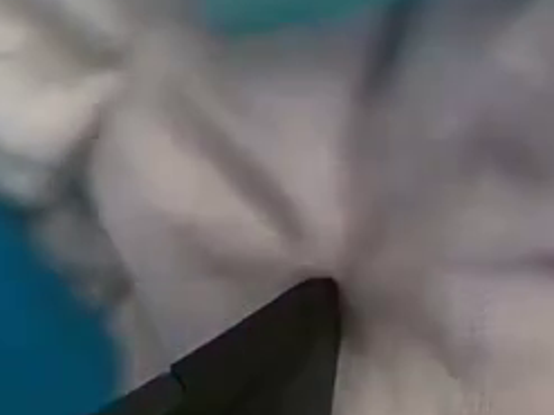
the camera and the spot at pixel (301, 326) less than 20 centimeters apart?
Yes.
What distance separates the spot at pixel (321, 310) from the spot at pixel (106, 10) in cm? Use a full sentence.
The estimated distance from the spot at pixel (106, 10) to the spot at pixel (321, 310) is 5.4 centimeters.
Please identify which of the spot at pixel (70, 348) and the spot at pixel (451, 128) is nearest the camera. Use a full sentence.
The spot at pixel (70, 348) and the spot at pixel (451, 128) differ in depth, and the closer of them is the spot at pixel (451, 128).
